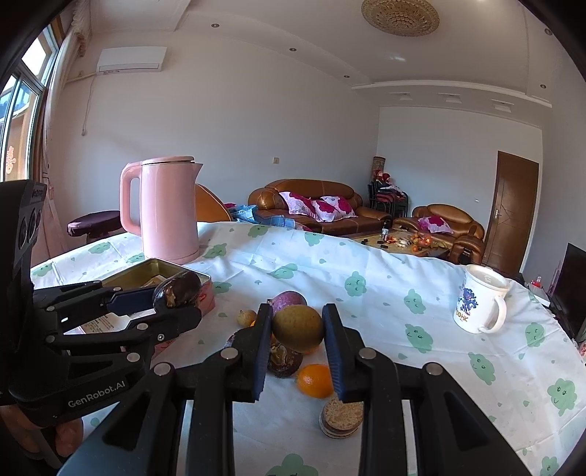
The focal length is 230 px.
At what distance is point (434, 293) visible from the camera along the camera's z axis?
381 mm

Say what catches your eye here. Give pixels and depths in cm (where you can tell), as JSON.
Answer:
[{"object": "round yellow-green fruit", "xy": [299, 332], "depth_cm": 10.5}, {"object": "dark brown fruit", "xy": [284, 361], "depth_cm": 20.9}, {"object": "short cut stump", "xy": [342, 414], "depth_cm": 14.3}, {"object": "purple fruit", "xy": [289, 299]}, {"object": "small tan fruit", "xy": [246, 317], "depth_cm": 27.6}]

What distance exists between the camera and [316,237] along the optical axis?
1.641 feet

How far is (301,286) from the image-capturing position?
1.322 ft

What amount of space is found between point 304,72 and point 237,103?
4.299 feet

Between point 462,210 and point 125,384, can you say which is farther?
point 462,210

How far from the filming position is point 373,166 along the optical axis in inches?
169.61

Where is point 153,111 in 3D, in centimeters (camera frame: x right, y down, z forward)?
(-152.2, -151.4, 169.3)

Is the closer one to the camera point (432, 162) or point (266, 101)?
point (266, 101)

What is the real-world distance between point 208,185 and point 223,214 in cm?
134.2

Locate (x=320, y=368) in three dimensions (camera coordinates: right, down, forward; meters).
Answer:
(0.023, 0.111, 0.193)

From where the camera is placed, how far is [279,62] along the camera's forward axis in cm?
235.2

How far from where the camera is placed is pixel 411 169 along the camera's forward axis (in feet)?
12.313

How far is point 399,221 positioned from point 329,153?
1589mm

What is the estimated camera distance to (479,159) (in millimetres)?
2710

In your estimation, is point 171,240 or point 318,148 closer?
point 171,240

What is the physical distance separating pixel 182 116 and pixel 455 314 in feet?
9.074

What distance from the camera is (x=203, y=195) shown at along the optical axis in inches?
55.37
